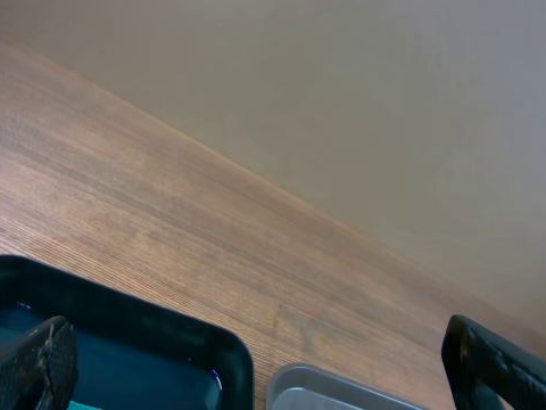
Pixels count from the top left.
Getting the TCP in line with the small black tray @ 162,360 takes 7.0 centimetres to the left and 14.6 centimetres down.
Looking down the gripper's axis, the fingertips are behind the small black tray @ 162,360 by 11.9 centimetres.
